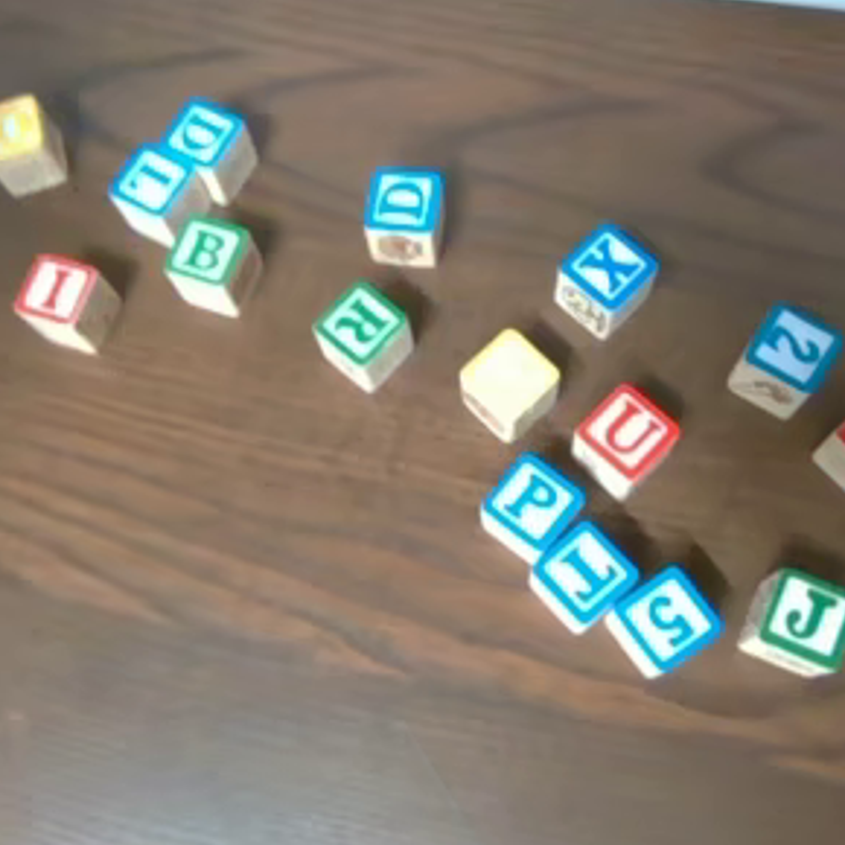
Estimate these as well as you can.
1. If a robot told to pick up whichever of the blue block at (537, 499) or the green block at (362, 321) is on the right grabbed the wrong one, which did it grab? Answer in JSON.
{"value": "the green block"}
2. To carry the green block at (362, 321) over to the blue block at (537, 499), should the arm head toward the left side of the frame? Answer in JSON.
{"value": "no"}
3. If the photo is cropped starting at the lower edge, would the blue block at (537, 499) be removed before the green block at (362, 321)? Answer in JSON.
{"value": "yes"}
